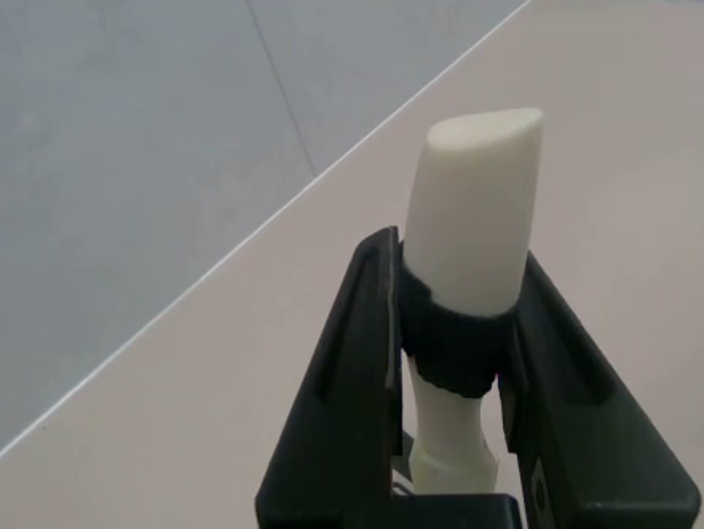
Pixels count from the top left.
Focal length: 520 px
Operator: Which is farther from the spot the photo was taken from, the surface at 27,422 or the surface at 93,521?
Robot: surface at 27,422
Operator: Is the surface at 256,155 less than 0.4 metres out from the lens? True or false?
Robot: False.
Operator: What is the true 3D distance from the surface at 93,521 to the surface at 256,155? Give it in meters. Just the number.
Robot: 0.394
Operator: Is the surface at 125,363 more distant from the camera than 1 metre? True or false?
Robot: False.
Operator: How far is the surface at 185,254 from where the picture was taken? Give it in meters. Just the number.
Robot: 0.596
